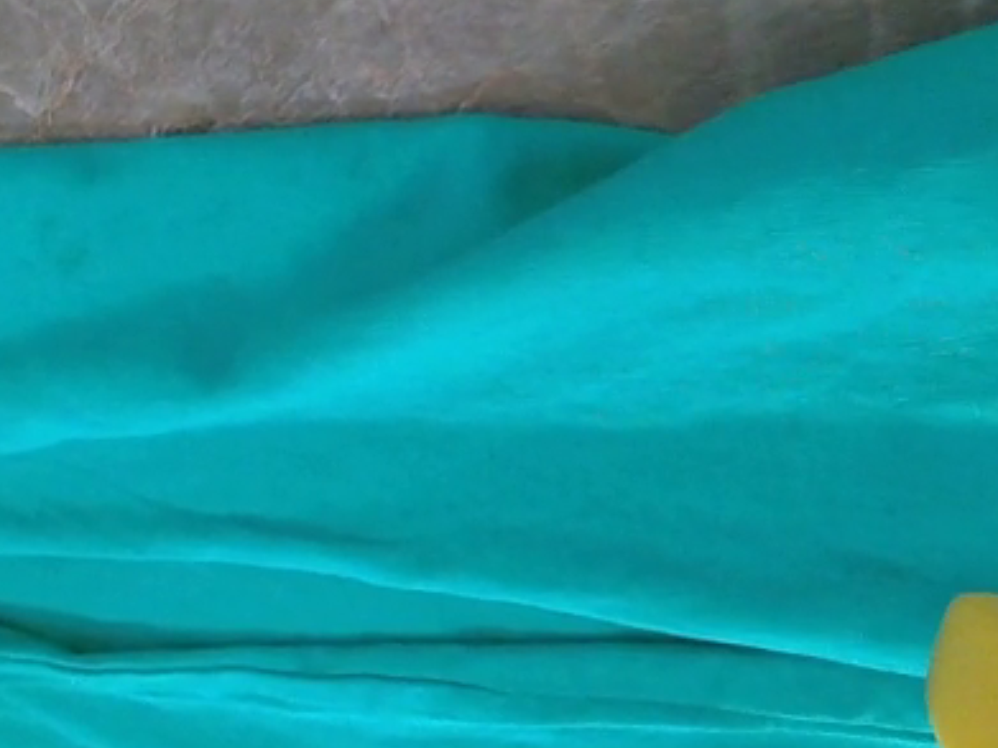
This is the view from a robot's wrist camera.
Q: Under 5.6 in from my fingertips to the teal t-shirt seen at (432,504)? Yes or no?
A: yes
